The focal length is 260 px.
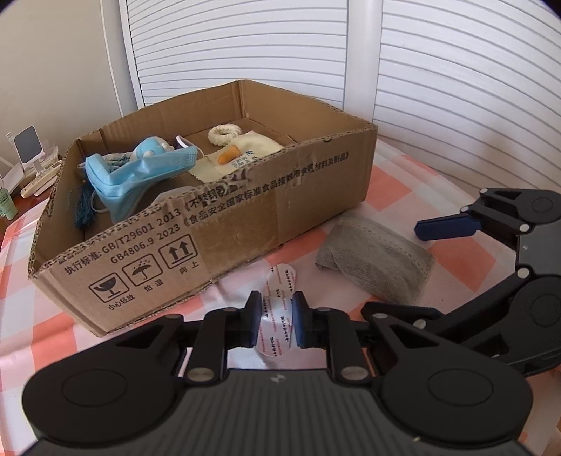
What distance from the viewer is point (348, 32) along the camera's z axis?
287mm

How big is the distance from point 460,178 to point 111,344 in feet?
1.483

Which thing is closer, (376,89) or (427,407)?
(427,407)

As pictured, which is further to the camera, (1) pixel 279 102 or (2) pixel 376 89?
(2) pixel 376 89

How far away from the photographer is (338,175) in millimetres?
183

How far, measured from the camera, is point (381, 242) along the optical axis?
18.3cm

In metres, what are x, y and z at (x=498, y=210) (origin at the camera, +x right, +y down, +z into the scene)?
(0.163, -0.018, 0.141)

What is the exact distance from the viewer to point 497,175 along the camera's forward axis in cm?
28.5

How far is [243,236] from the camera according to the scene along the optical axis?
0.551 feet

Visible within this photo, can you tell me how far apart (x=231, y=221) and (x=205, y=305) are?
0.062m

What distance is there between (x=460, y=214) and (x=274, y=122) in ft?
0.785

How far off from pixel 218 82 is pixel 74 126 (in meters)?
0.539

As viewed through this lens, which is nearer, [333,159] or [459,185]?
[333,159]

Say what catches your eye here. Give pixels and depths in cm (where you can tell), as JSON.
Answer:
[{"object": "pale yellow cloth", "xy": [242, 154], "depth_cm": 26.2}, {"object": "cream rope ring", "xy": [224, 134]}, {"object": "crumpled blue face mask", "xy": [140, 179], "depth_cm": 18.0}, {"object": "open brown cardboard box", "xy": [245, 218], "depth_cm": 15.8}]

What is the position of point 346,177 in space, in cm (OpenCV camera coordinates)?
(5.3, -4.4, 19.1)

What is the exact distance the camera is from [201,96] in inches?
12.44

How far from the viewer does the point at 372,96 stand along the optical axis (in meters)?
0.339

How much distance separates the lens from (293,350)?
0.482 ft
